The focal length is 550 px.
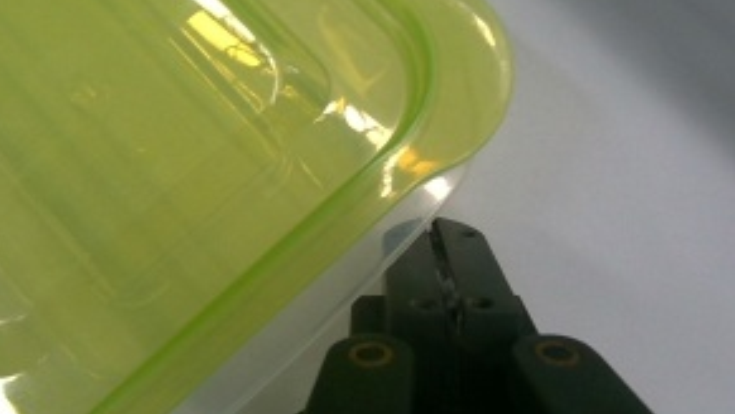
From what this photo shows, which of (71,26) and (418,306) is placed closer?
(418,306)

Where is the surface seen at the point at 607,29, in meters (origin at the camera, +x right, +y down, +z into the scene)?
(0.061, -0.045, 0.139)

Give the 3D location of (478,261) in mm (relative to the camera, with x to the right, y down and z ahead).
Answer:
(18, 9, 90)

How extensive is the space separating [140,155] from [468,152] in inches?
2.73

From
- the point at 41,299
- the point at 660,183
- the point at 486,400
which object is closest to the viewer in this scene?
the point at 486,400

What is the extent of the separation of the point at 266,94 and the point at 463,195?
4.8 centimetres

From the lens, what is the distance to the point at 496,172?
0.430 ft

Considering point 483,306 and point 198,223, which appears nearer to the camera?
point 483,306

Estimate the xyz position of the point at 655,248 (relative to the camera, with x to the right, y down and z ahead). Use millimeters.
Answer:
(68, 10, 128)

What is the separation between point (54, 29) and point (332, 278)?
0.314 feet

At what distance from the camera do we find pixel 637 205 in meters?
0.130

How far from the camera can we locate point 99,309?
0.107 meters

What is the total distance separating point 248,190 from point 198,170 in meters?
0.011

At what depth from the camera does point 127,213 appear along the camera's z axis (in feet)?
0.366

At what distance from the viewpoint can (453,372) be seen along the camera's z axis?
0.076 m

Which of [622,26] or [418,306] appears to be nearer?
[418,306]

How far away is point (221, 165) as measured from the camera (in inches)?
4.54

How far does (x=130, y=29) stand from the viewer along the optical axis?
129 mm

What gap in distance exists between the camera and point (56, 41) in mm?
137

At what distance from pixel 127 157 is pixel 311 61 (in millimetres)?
44

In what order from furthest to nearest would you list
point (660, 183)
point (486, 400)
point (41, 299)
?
point (660, 183)
point (41, 299)
point (486, 400)

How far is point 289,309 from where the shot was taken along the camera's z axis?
110mm

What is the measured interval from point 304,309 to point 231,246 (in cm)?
1.9
